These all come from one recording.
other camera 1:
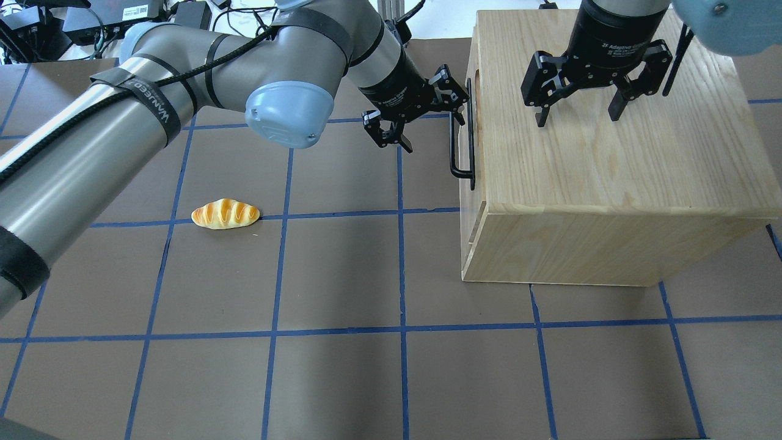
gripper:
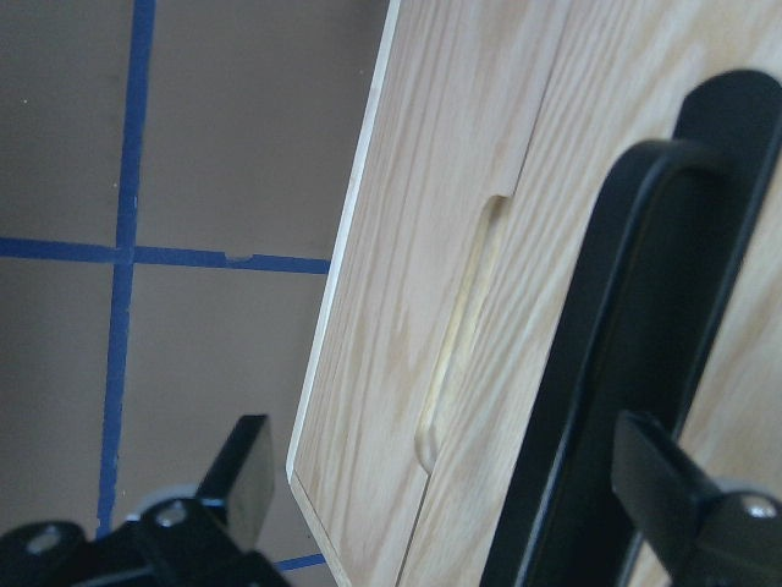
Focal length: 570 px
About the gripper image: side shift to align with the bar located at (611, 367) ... right: 1.6in
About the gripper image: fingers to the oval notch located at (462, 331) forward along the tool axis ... 3.2in
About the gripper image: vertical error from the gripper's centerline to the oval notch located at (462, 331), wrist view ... up: 0.2in
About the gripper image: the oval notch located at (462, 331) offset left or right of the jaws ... right: 0.5in
